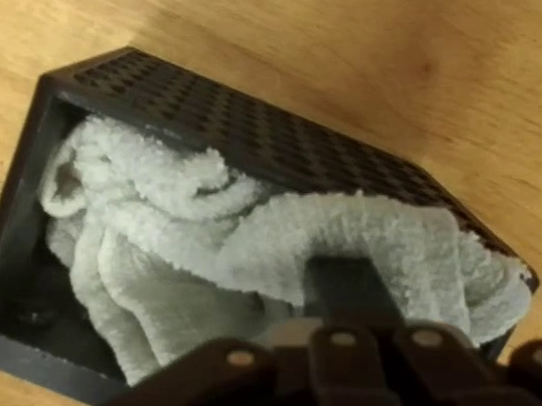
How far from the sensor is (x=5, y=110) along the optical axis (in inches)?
12.09

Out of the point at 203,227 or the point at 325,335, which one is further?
the point at 203,227

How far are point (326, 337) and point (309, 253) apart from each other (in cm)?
4.0

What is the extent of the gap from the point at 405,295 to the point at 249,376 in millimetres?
61

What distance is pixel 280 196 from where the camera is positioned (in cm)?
17.5

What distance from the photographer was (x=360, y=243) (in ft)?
0.545

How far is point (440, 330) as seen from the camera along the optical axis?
13.3 centimetres

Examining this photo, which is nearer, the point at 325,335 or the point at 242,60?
the point at 325,335

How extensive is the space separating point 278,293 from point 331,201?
0.025 m

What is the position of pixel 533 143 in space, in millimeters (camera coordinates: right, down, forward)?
(109, -25, 319)

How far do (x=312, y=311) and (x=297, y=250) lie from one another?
0.063 ft

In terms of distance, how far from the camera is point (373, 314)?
14.1cm

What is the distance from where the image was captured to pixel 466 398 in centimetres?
10.5

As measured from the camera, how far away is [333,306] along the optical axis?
144mm

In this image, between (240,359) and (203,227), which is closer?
(240,359)

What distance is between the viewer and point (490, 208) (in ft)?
1.068

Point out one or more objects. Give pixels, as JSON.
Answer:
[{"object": "towel", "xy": [166, 284]}, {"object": "basket", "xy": [246, 118]}]

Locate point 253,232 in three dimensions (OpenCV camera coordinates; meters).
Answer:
(-0.004, 0.007, 0.172)
